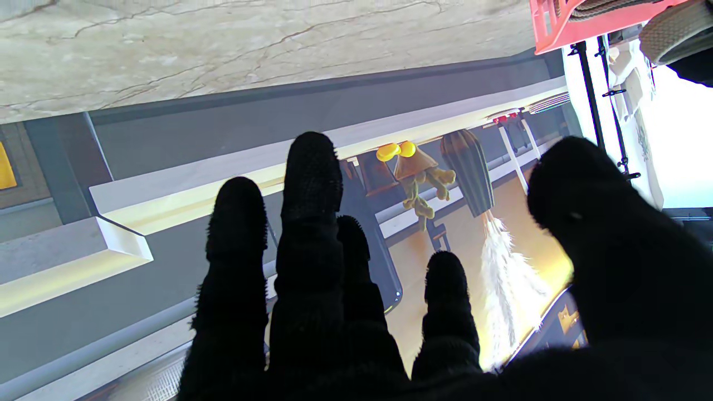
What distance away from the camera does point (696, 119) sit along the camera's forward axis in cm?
260.3

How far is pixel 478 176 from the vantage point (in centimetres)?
67.6

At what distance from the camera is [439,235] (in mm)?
582

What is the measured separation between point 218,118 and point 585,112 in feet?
3.545

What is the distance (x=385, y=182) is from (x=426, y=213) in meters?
0.107

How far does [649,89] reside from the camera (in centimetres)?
224.4

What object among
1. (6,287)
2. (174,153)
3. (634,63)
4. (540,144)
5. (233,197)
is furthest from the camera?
(634,63)

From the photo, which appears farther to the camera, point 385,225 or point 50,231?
point 385,225

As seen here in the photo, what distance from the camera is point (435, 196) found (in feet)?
1.946

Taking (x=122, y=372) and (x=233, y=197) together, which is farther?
(x=122, y=372)

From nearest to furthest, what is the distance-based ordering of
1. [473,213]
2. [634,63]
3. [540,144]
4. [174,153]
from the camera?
[174,153] < [473,213] < [540,144] < [634,63]

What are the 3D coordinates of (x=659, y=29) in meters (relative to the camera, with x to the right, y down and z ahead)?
(0.347, -0.196, 0.340)

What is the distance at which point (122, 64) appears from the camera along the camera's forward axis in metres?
0.267

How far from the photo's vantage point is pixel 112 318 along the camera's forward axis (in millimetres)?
320

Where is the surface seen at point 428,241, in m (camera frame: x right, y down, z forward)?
(0.134, 0.076, 0.564)

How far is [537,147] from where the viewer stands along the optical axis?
0.827 m

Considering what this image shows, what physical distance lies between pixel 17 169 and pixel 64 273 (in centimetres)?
11.6

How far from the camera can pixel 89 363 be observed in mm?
305

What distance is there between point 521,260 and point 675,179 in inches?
143.68

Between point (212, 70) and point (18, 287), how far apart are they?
28.7cm

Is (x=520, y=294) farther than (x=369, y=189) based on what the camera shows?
Yes

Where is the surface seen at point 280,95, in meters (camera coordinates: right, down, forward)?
(-0.115, -0.159, 0.461)

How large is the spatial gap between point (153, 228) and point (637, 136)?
8.332ft
